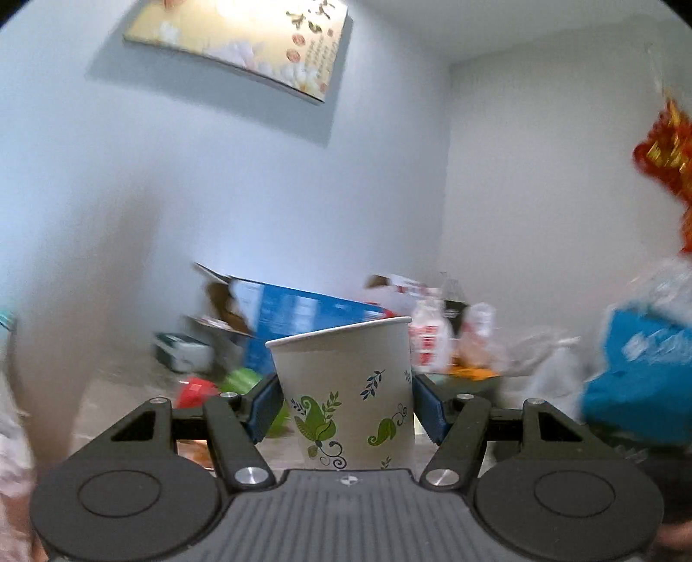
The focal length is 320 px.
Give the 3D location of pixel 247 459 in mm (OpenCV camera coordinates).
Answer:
(-23, 35, 66)

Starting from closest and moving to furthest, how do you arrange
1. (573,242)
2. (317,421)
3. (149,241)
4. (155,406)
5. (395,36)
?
(155,406) → (317,421) → (149,241) → (573,242) → (395,36)

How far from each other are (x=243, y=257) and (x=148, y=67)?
0.621m

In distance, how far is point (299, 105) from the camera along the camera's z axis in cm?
84.4

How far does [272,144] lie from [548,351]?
0.918m

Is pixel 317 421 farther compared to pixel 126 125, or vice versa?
pixel 126 125

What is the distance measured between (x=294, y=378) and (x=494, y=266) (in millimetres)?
1114

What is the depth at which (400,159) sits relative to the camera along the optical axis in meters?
1.103

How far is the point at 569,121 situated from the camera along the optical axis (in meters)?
0.829

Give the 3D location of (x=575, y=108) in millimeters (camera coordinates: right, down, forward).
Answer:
(860, -738, 800)

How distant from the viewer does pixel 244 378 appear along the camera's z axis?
0.411 metres

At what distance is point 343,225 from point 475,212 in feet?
1.835

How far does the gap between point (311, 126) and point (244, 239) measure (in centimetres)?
41.7

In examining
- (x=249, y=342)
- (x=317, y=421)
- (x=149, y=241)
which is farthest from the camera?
(x=149, y=241)

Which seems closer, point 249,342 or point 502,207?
point 249,342

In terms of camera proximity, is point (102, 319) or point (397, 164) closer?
point (102, 319)

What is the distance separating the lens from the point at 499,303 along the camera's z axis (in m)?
1.042

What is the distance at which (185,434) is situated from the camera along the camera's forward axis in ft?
0.301

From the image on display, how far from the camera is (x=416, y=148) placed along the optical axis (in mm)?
1153

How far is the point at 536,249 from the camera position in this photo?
947 mm

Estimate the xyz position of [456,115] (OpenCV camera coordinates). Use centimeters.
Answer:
(51.6, -88.3, 124.4)

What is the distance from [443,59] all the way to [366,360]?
178.0 centimetres

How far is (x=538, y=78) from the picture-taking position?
2.975 ft
